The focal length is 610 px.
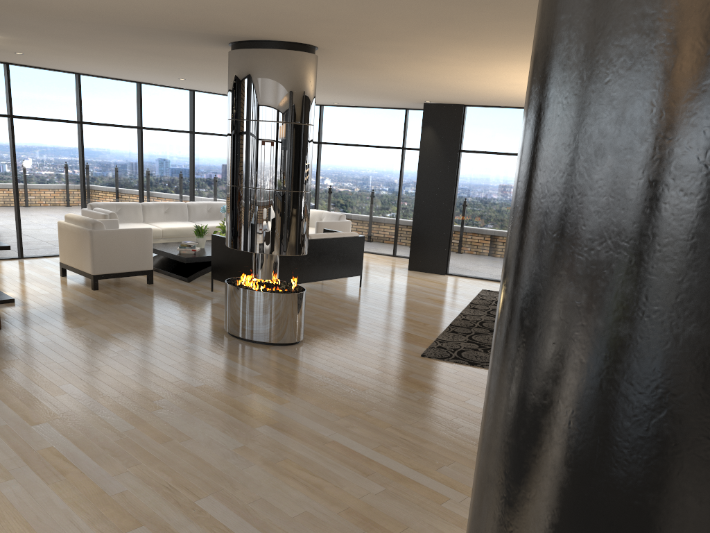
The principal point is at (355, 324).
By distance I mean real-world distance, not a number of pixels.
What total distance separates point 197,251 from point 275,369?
12.7ft

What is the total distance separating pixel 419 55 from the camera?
18.0 ft

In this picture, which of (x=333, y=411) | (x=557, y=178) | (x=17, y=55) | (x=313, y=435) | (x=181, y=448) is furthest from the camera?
(x=17, y=55)

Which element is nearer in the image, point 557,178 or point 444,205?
point 557,178

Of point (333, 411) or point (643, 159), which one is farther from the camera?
point (333, 411)

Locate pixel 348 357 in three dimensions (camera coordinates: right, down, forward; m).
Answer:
(-0.06, 0.30, 5.80)

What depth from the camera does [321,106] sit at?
11778 millimetres

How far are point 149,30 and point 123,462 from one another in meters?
3.70

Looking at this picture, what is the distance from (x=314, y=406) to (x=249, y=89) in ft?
9.44

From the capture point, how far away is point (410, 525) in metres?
3.20

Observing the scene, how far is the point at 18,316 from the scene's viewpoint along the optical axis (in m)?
6.33

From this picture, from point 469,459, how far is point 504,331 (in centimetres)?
304

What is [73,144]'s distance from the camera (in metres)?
9.39

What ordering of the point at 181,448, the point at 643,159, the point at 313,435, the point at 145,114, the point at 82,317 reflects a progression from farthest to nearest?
1. the point at 145,114
2. the point at 82,317
3. the point at 313,435
4. the point at 181,448
5. the point at 643,159

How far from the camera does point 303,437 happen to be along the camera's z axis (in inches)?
161

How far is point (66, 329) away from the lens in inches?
237

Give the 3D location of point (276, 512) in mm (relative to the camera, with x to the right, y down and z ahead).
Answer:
(-412, 988, 3231)

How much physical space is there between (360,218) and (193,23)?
7437 millimetres

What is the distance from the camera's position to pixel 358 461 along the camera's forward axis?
3839 millimetres

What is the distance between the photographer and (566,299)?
37.6 inches

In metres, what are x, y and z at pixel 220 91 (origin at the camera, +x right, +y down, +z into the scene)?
(-2.31, -4.01, 10.49)

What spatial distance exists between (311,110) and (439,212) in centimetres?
499

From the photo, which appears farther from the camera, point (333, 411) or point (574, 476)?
point (333, 411)
